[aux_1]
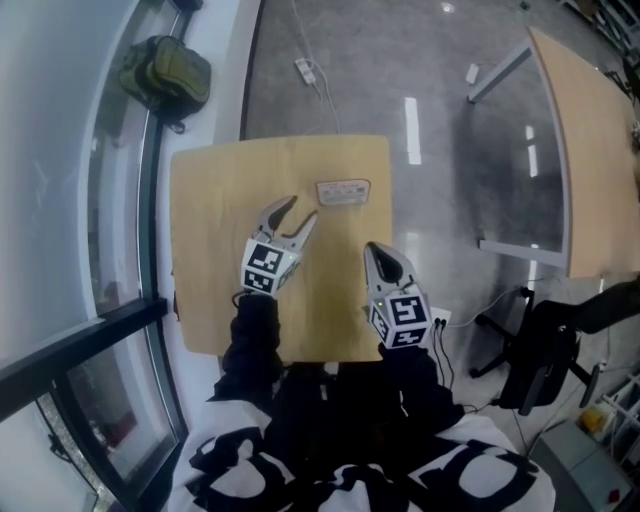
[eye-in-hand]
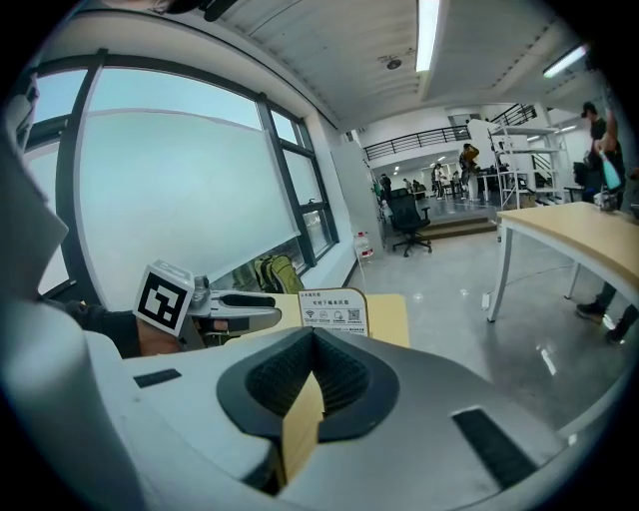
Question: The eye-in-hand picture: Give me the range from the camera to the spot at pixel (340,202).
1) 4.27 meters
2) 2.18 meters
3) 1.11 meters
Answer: 2)

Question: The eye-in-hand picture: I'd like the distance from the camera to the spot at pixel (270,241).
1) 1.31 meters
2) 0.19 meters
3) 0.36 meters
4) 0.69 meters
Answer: 1)

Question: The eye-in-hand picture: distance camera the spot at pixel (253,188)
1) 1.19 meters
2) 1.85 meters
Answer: 1)

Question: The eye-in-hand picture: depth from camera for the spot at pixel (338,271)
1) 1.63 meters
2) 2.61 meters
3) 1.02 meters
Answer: 1)

